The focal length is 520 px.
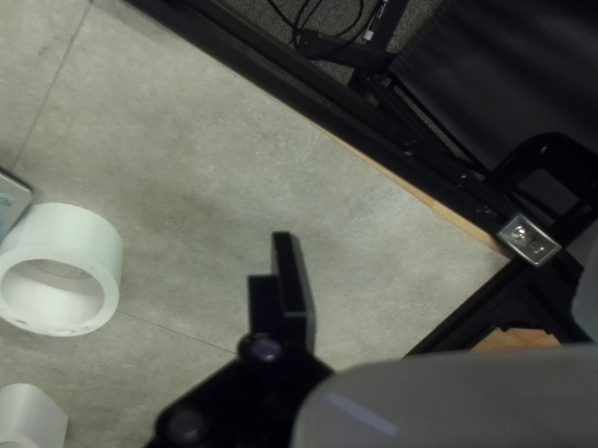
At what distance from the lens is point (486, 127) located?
0.940 metres

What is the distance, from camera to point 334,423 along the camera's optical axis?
73mm

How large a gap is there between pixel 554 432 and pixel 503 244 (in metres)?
0.291

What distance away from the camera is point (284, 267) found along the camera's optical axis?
4.97 inches

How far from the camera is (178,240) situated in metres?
0.299

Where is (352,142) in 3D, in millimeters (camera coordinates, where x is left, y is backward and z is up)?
(-28, -285, 44)

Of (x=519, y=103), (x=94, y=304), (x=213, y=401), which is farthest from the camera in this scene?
(x=519, y=103)

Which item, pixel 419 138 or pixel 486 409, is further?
pixel 419 138

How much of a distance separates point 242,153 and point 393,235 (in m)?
0.112

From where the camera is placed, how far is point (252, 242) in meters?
0.310

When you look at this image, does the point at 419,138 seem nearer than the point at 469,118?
Yes

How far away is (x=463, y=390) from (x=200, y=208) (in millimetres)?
230

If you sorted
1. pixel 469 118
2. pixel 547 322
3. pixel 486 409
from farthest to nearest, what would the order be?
pixel 469 118 → pixel 547 322 → pixel 486 409

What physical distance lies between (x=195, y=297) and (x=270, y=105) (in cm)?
13.4

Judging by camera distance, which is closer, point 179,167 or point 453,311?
point 179,167

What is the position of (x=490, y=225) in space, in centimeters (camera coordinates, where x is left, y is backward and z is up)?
(-11.9, -33.6, -0.1)

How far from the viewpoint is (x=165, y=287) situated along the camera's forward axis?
31.7 cm

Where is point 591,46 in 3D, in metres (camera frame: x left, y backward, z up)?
(-0.423, -0.800, 0.258)

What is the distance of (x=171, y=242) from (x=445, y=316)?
0.205 metres

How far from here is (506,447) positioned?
69 mm

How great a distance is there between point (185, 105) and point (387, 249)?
0.515 ft

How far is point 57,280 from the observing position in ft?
0.918

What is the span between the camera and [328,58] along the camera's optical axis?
1.251 m
